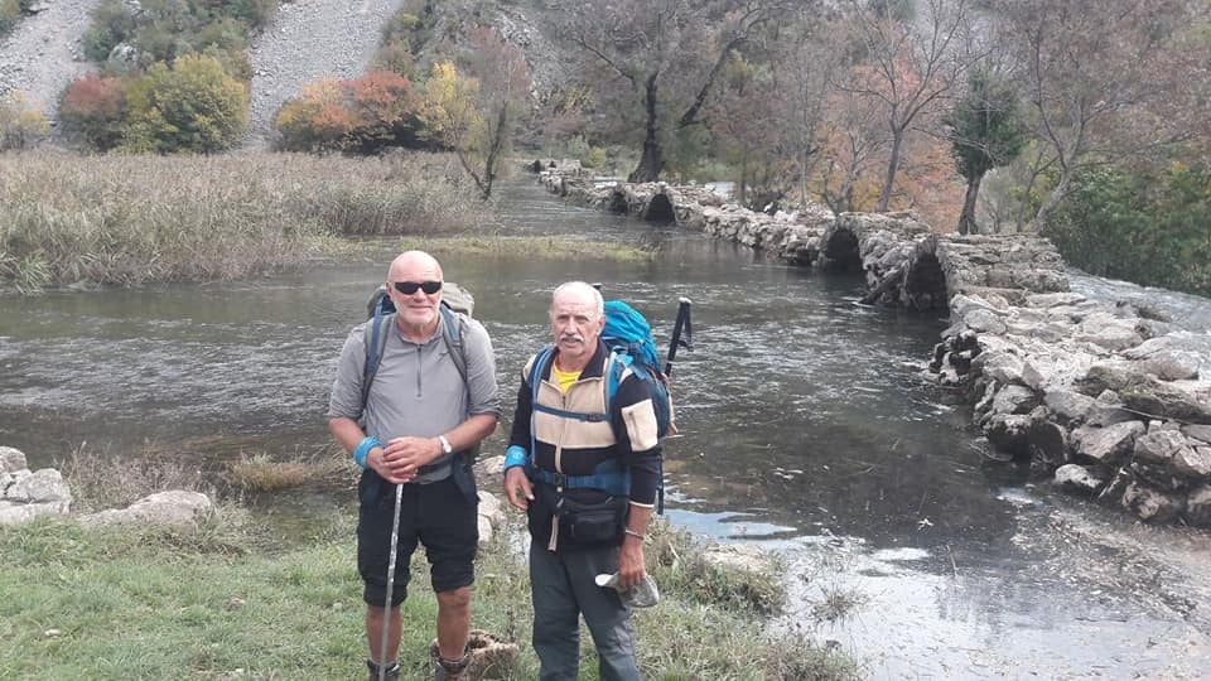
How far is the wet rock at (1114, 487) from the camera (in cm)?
644.5
